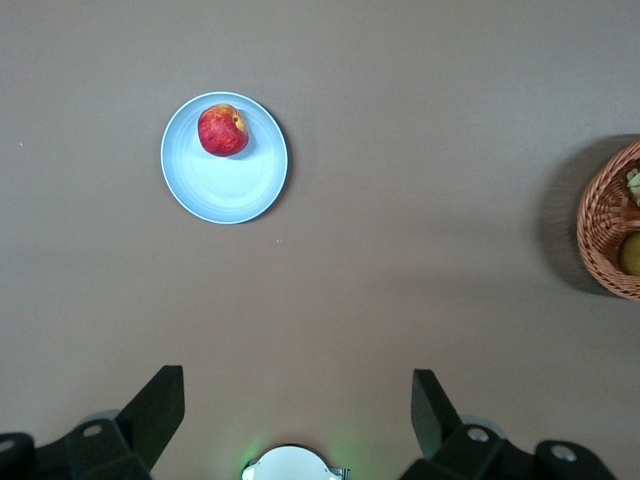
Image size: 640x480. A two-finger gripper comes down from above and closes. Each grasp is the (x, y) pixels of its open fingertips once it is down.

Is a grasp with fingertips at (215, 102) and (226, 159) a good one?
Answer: Yes

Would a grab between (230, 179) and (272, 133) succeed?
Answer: No

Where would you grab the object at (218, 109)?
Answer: [[218, 163], [228, 97]]

